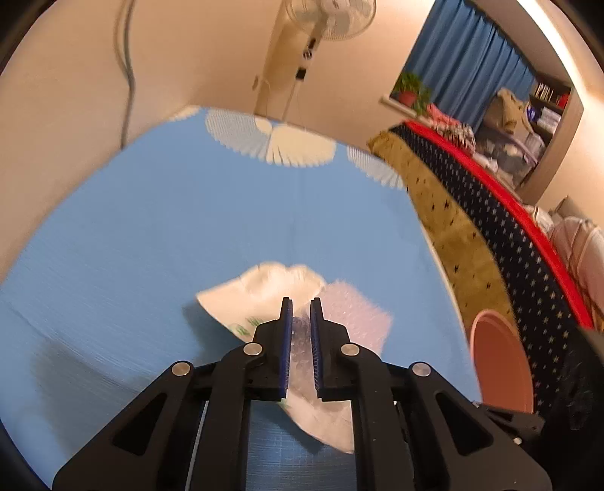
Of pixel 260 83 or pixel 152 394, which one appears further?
pixel 260 83

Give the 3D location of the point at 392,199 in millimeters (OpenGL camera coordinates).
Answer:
(146, 77, -353)

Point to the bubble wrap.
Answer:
(354, 321)

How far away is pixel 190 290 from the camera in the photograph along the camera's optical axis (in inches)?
5.97

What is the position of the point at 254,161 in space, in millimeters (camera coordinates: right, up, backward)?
(-68, 123, -316)

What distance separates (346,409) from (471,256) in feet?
1.63

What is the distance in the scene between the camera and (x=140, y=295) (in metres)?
0.13

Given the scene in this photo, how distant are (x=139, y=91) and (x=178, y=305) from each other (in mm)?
305

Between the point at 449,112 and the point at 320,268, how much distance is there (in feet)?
7.98

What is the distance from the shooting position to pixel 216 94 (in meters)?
0.54

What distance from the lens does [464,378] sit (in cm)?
15.4

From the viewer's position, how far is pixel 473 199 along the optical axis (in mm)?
464

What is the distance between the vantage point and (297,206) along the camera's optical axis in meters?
0.27

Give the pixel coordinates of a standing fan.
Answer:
[320, 22]

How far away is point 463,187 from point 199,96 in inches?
28.06

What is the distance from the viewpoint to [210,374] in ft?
0.22

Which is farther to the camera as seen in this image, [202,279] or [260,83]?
[260,83]

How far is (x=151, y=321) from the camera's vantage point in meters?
0.12

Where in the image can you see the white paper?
(260, 291)

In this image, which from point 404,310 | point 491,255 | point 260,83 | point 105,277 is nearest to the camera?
point 105,277
